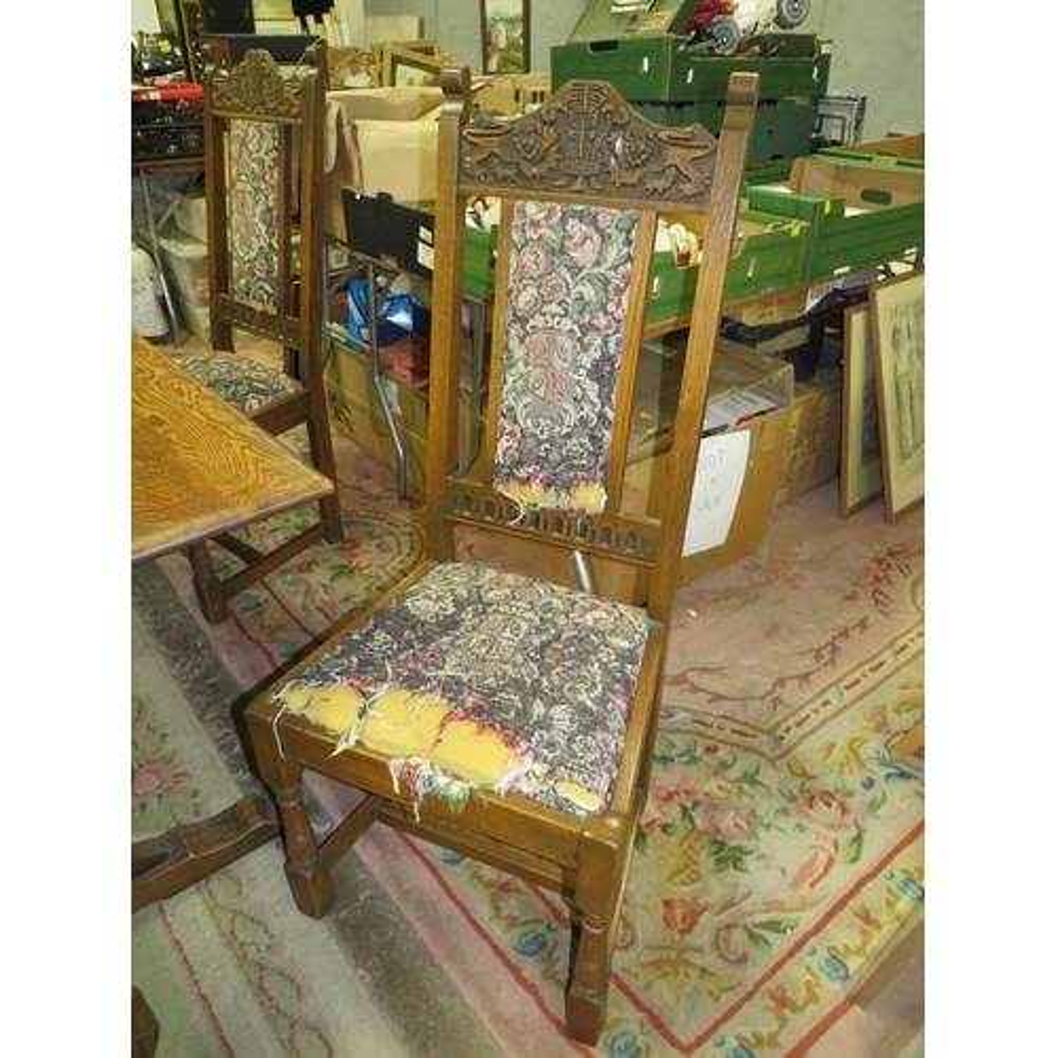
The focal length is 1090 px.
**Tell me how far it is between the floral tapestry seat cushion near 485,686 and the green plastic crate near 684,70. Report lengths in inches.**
They're about 49.9 inches apart.

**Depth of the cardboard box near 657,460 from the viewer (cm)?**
Maybe 187.7 centimetres.

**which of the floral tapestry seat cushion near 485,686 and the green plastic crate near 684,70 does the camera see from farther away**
That's the green plastic crate.

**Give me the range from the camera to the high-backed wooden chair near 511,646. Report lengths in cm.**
Maybe 131.1 centimetres.

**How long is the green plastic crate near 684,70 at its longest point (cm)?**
Looks like 50.9 centimetres.

